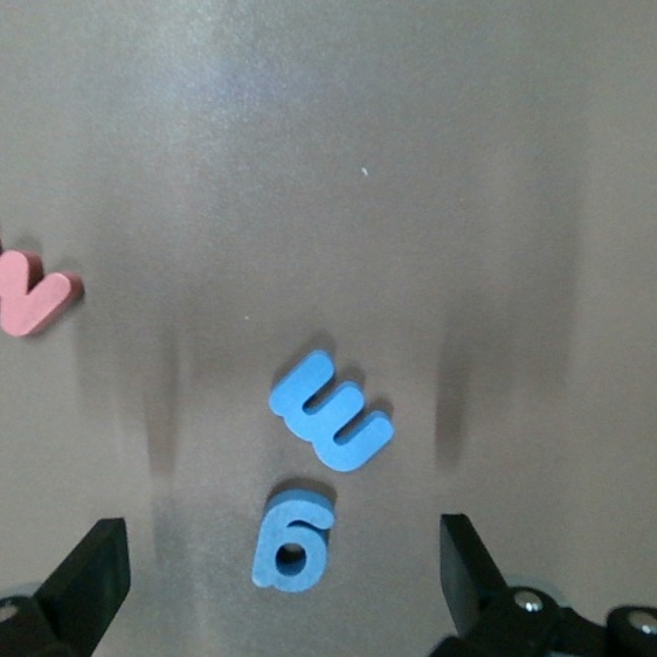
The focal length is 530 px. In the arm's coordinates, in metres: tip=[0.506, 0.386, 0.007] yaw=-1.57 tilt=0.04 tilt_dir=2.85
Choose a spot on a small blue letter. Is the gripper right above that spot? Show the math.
Small blue letter: at (297, 519)
Spot straight below the gripper: (286, 515)
Gap right in the picture ≈ 0.003 m
Gap up in the picture ≈ -0.003 m
Picture right, in the arm's axes = (cos(yaw), sin(yaw)) = (cos(-1.57), sin(-1.57)) = (0.001, -1.000)
Picture up, in the arm's axes = (-sin(yaw), cos(yaw)) = (1.000, 0.001)
Move = gap right × picture right + gap up × picture up = 0.003 × (0.001, -1.000) + (-0.003) × (1.000, 0.001) = (-0.003, -0.003) m
Goal = tip + move = (0.506, 0.386) + (-0.003, -0.003) = (0.503, 0.383) m
Length of the move = √((-0.003)² + (-0.003)²) = 0.004 m
Lined up (within 0.02 m)? 0.004 < 0.02, so yes
